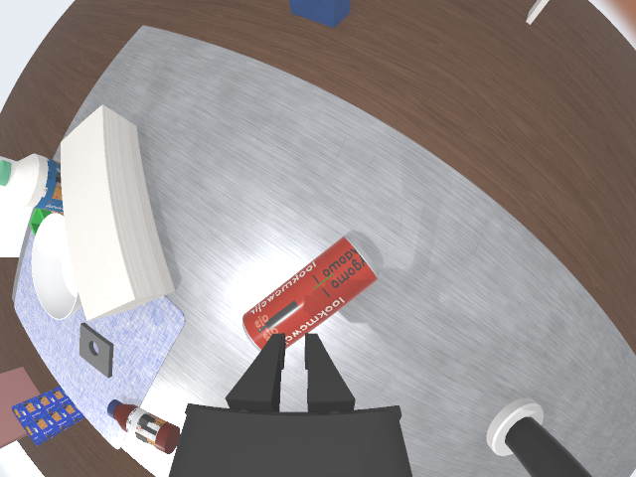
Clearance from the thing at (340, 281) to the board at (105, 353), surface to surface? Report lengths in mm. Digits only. 231
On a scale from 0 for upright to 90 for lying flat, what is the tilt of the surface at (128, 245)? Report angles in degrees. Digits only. 0
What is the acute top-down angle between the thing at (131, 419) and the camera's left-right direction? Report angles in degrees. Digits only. 11
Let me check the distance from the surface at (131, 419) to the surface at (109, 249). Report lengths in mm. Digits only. 236
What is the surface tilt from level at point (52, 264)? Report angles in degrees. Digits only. 60
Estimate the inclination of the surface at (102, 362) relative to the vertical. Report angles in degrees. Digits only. 90
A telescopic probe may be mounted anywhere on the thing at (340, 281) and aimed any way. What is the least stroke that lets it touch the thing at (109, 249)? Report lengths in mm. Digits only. 99
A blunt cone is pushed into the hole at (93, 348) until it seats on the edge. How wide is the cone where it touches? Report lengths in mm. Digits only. 24
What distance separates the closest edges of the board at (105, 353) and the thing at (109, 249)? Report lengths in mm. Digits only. 67
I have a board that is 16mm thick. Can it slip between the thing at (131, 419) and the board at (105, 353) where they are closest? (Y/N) Y.
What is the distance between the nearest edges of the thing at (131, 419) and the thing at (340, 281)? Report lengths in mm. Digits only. 195
